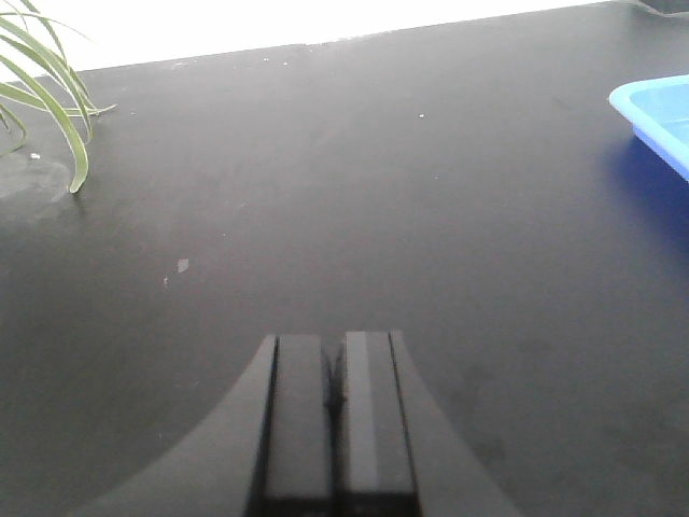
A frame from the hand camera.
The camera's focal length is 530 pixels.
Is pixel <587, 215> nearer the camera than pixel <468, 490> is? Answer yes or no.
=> No.
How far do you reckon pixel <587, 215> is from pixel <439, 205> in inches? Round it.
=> 4 in.
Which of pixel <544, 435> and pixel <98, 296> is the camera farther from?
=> Pixel <98, 296>.
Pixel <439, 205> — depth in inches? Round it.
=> 15 in.
